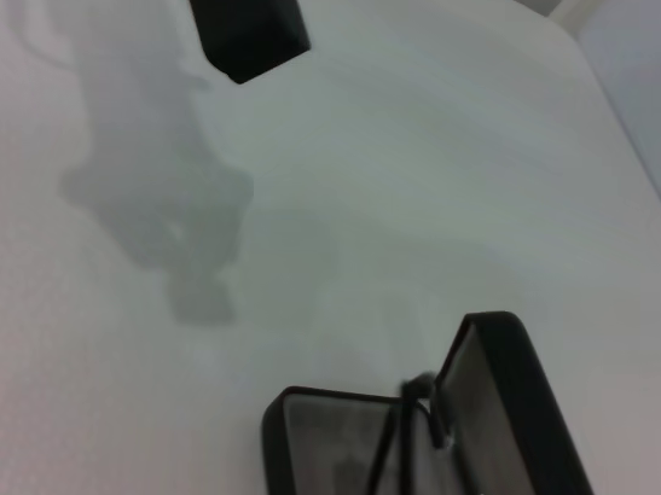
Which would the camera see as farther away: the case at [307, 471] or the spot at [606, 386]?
the spot at [606, 386]
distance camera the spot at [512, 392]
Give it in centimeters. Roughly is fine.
21 centimeters
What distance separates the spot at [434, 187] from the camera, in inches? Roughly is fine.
16 inches
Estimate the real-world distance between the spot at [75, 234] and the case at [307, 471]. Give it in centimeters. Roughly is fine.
12 centimeters
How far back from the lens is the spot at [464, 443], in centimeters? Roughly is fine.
24 centimeters
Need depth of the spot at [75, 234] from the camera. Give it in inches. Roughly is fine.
11 inches
